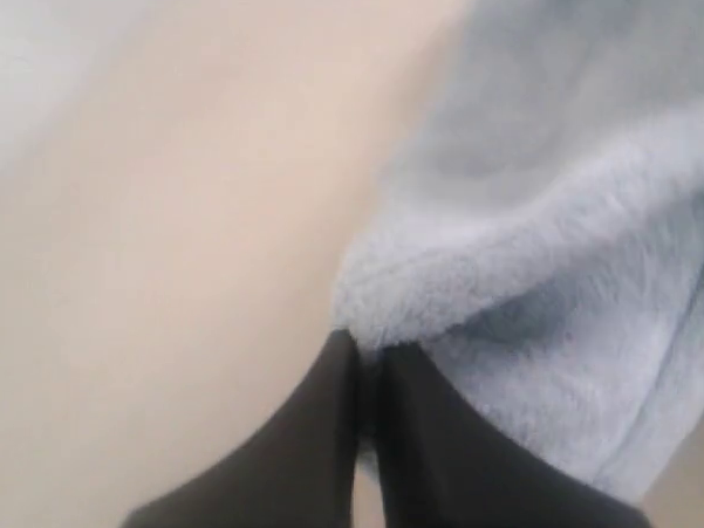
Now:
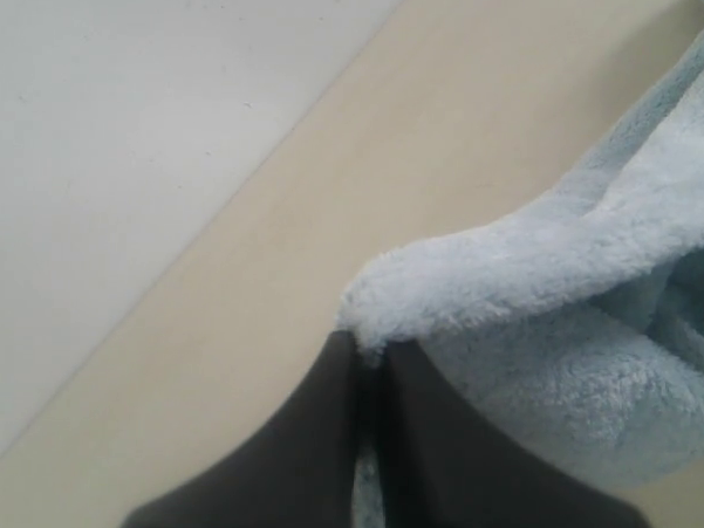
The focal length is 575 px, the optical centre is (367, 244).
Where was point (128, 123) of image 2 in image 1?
out of view
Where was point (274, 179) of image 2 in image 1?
[55, 148]
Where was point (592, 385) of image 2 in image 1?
hidden
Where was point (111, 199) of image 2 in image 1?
out of view
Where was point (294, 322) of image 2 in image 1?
[56, 324]
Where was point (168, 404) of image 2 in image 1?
out of view
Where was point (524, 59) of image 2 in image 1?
[334, 46]
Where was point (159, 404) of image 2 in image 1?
out of view
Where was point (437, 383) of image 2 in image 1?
on the gripper
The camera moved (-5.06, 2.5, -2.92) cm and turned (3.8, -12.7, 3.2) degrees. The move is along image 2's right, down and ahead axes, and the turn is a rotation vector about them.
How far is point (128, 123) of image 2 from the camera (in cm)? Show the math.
In image 1: out of view, so can't triangulate
Depth: about 43.5 cm
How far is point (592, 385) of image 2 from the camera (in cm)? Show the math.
In image 1: hidden, so can't triangulate
Depth: about 17.1 cm
